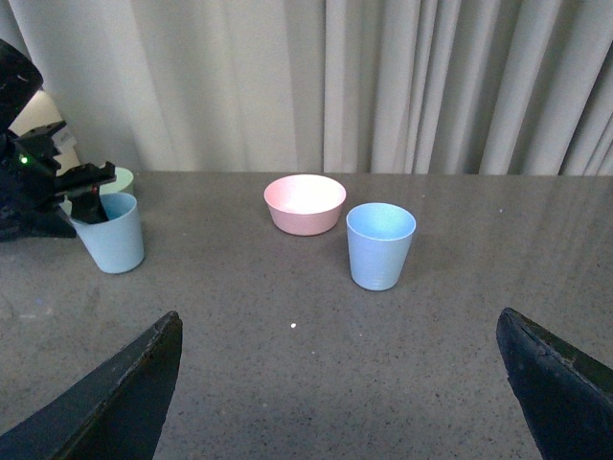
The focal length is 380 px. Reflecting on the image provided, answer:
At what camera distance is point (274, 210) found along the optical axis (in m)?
0.548

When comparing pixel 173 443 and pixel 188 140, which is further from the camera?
pixel 188 140

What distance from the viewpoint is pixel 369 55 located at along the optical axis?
0.624 meters

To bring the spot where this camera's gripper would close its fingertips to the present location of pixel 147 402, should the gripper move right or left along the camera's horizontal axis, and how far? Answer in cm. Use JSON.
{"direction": "left", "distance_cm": 4.2}

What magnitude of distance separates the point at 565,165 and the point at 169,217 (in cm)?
72.0

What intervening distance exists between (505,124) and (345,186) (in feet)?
0.986

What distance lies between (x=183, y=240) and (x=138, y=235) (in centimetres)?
7.6

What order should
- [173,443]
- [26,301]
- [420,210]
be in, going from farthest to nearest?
[420,210], [26,301], [173,443]

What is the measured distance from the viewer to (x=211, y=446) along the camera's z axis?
304 mm

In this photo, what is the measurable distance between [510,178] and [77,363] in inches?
29.24

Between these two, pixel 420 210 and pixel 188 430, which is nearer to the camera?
pixel 188 430

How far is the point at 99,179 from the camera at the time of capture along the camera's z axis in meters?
0.402

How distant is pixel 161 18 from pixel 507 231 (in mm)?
631

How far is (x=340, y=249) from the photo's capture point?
53.0cm

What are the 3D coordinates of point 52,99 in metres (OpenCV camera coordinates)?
(-0.458, -0.243, 0.679)

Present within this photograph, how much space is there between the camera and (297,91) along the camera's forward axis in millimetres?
648

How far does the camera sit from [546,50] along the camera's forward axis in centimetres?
59.5

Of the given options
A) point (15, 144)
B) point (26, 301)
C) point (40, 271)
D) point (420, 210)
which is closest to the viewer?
point (15, 144)

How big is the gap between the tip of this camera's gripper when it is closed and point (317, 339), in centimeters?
30.7

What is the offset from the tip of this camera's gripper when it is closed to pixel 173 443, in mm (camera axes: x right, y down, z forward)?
(-115, 147, 206)

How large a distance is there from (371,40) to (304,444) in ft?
1.899

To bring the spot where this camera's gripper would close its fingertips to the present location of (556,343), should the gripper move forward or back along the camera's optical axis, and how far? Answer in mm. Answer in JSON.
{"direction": "back", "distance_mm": 17}

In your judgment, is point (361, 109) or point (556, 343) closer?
point (556, 343)

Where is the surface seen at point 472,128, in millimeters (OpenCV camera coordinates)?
(307, -195, 702)

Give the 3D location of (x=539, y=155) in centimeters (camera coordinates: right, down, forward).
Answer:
(42.9, -14.5, 69.6)

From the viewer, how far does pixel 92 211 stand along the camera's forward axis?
43.3 centimetres

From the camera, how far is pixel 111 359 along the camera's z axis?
0.255 ft
